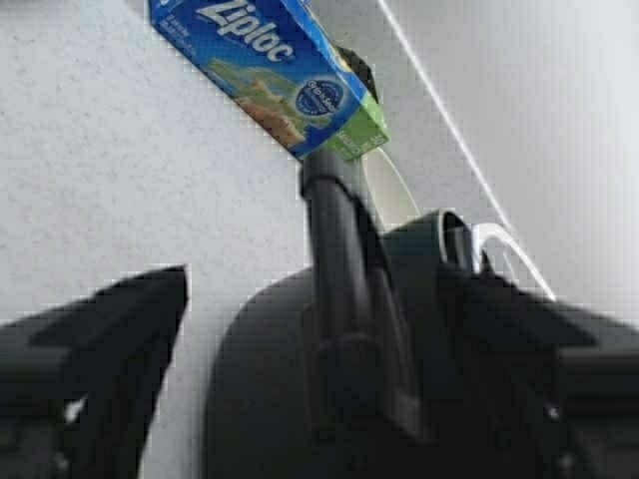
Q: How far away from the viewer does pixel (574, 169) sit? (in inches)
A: 23.8 in
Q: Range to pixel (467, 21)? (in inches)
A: 18.1 in
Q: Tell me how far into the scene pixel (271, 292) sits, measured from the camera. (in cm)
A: 25.5 cm
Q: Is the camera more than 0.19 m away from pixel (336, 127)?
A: Yes
